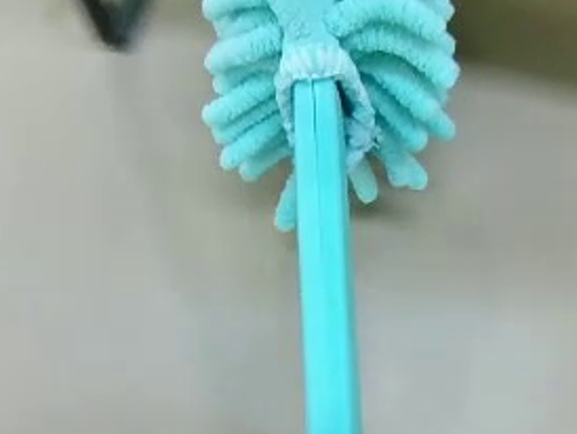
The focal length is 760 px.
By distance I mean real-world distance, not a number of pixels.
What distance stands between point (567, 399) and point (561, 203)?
0.222 ft

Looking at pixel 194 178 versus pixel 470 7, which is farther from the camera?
pixel 470 7

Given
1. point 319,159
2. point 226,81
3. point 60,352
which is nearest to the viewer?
point 319,159

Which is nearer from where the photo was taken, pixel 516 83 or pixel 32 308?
pixel 32 308

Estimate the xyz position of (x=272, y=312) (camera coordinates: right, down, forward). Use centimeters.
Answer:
(-0.5, 3.1, 24.4)

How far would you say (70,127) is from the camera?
0.879ft

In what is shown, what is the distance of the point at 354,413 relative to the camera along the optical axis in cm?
13.9

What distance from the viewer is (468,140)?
0.863ft

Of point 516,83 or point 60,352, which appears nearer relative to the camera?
point 60,352

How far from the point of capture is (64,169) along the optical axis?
0.262 m

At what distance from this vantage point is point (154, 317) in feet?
0.802

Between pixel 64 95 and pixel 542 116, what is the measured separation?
173 mm

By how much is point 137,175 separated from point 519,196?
131mm

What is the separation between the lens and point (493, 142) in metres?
0.262

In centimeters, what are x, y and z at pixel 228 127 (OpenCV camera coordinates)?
(-1.5, -2.2, 18.9)

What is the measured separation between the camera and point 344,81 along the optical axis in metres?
0.168

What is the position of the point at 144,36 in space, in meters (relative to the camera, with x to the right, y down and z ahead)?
(-0.053, -0.068, 0.279)

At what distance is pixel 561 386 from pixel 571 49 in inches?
5.03

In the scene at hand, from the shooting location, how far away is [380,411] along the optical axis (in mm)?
233

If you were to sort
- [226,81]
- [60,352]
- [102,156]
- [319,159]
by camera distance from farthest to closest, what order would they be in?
1. [102,156]
2. [60,352]
3. [226,81]
4. [319,159]

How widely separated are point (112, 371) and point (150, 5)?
13.9cm

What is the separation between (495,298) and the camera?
24.4 cm
